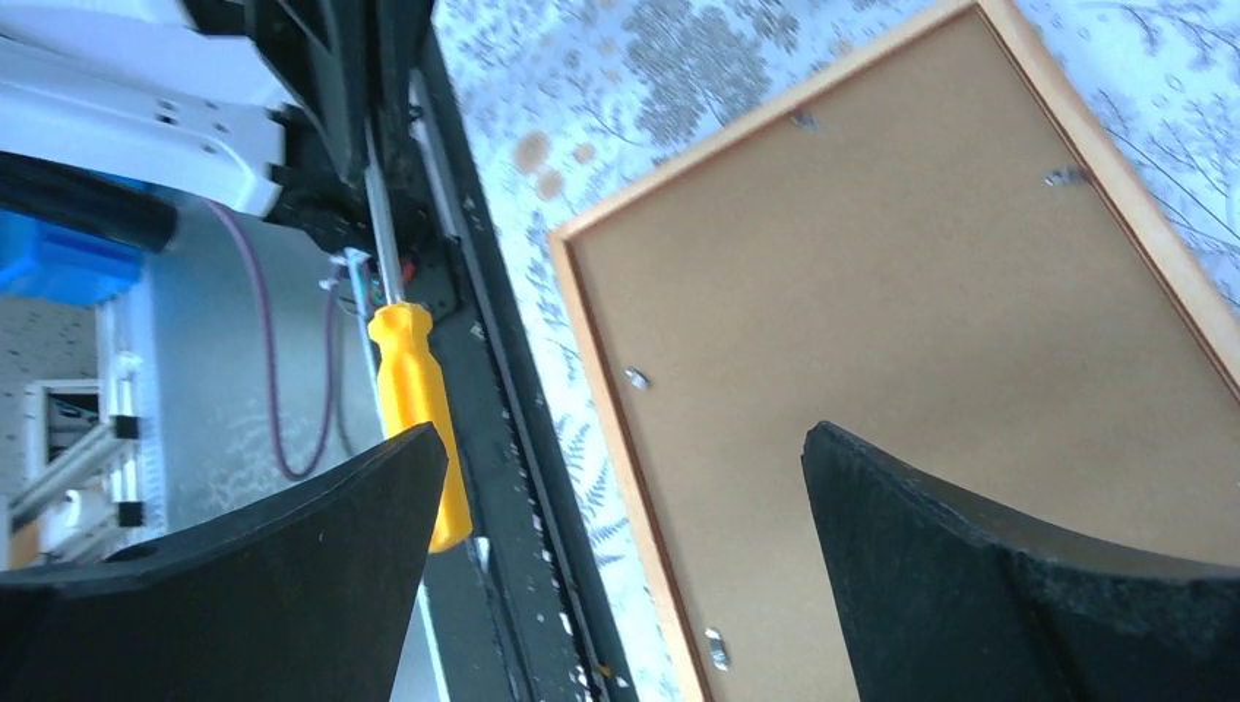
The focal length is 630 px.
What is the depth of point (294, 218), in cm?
46.6
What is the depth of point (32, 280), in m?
0.760
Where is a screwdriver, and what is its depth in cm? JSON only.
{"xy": [411, 373], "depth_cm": 16.9}
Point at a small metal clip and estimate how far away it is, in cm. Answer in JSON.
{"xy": [721, 658], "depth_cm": 38.0}
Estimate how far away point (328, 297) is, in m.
0.622
